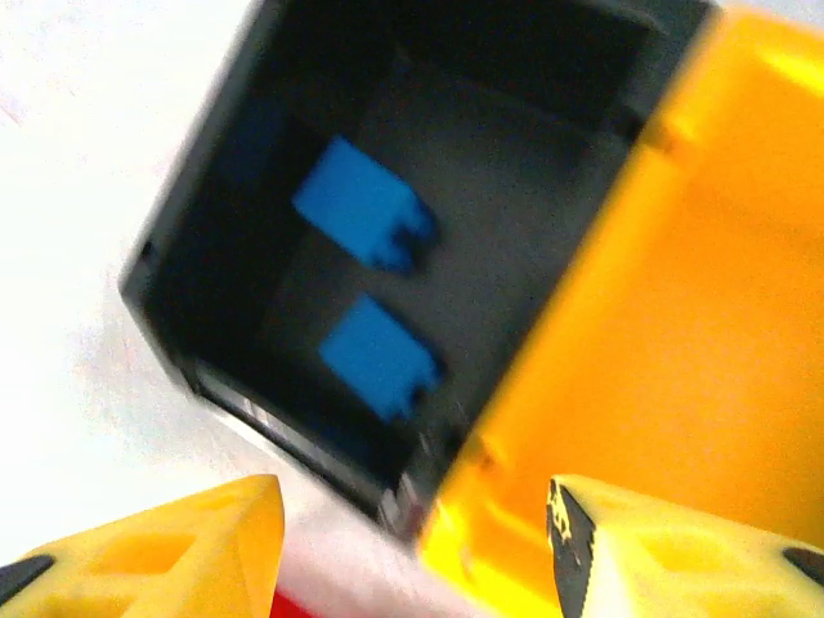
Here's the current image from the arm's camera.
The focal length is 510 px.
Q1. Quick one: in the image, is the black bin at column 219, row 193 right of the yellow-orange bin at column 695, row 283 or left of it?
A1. Left.

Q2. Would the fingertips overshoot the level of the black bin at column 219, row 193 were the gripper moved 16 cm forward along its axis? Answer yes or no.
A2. Yes.

